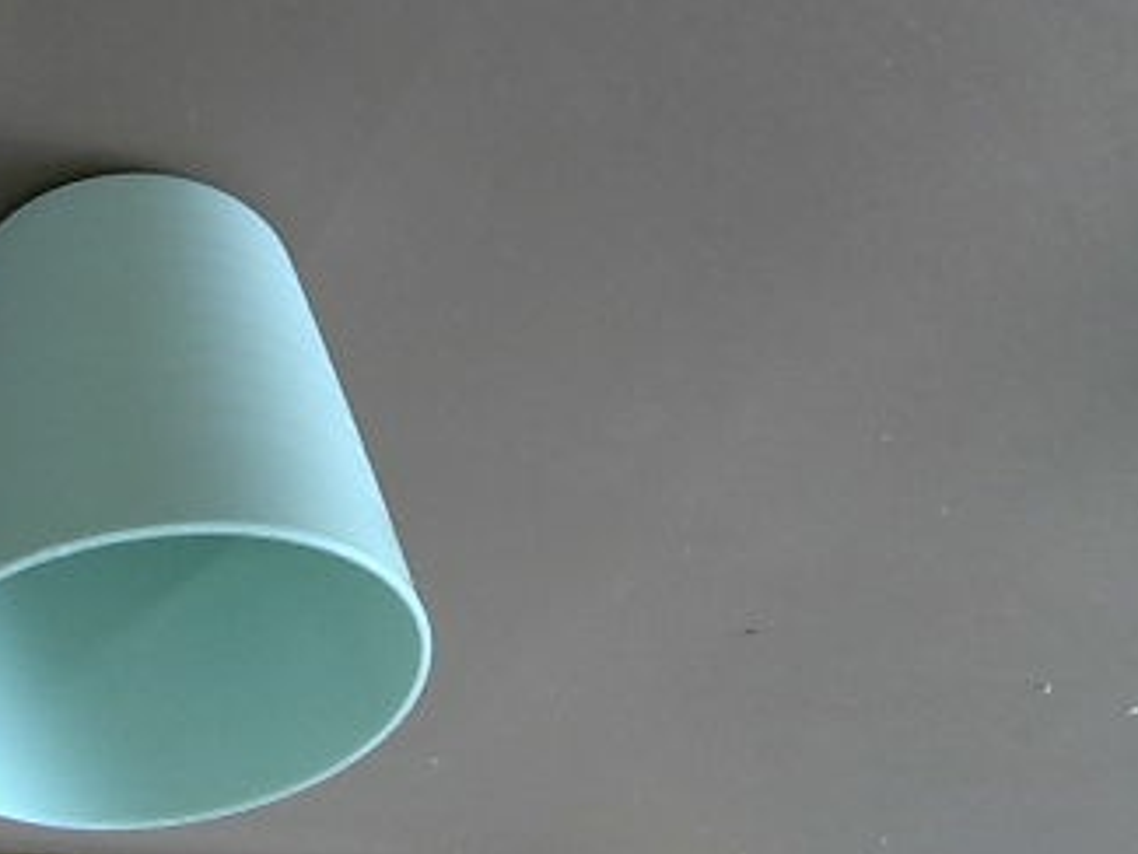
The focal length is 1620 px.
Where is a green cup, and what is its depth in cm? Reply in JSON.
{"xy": [162, 621], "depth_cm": 27.3}
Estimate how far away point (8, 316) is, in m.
0.243
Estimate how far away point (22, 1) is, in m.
0.244
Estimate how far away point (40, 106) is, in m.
0.258
